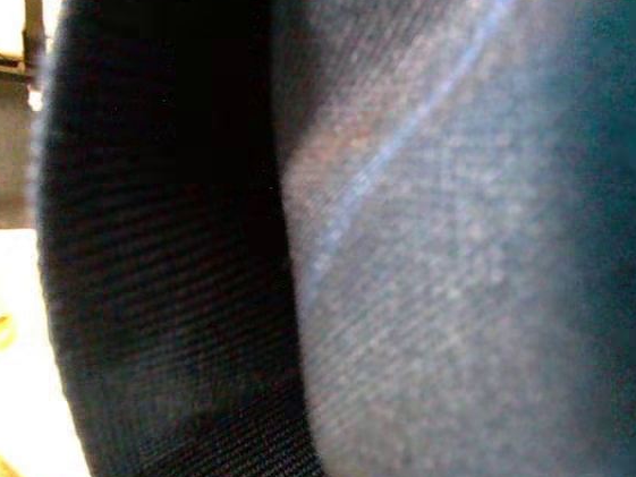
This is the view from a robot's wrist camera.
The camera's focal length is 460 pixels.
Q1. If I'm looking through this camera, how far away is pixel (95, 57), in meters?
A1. 0.060 m

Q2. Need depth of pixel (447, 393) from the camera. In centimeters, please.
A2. 7.4 cm

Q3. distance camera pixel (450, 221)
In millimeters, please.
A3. 74 mm

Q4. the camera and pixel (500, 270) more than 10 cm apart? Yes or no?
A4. no

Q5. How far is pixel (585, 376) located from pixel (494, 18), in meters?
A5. 0.058 m

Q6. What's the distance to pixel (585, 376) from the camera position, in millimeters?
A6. 72 mm

